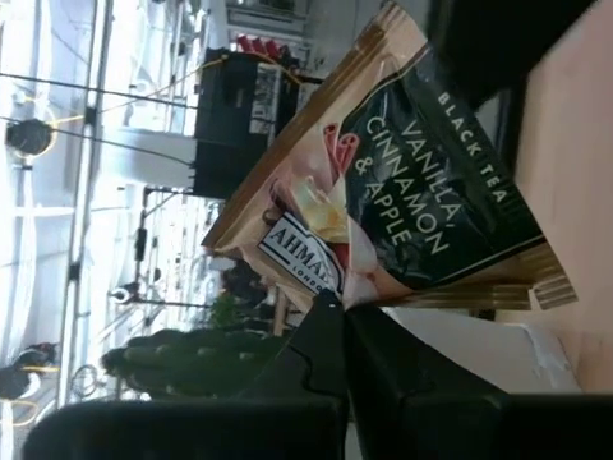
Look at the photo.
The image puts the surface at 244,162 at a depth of 3.26 meters.
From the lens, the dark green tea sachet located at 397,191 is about 0.10 meters away.
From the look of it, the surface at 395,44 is 0.09 meters from the camera.
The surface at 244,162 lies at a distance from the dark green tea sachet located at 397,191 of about 3.24 meters.
